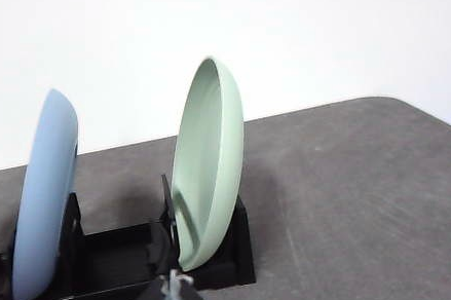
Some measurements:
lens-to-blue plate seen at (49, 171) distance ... 34.6 cm
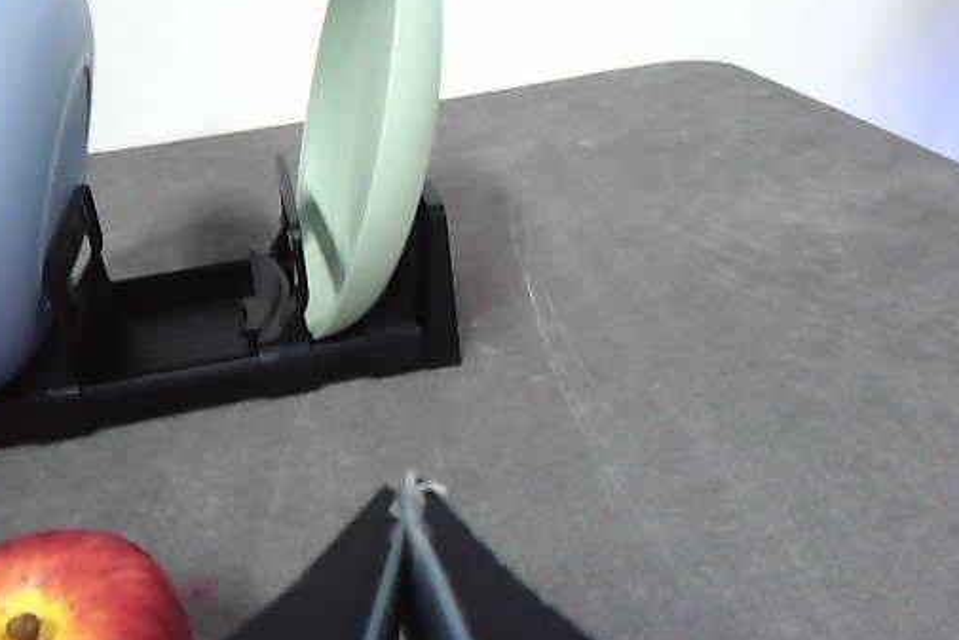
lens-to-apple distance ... 21.2 cm
